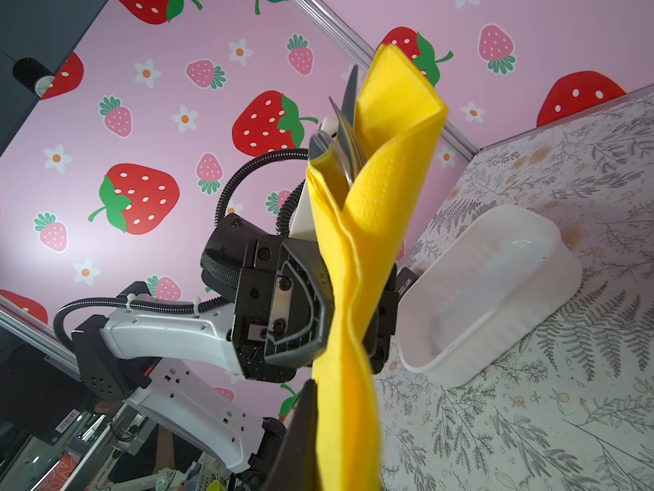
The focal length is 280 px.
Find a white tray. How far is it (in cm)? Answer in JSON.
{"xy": [506, 273], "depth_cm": 40.6}
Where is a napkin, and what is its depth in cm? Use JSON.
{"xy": [362, 215], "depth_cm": 8.3}
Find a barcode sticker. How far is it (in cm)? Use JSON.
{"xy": [73, 415], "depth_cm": 74.6}
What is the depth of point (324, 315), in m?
0.10
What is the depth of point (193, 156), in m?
0.71
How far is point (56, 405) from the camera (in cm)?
73.4
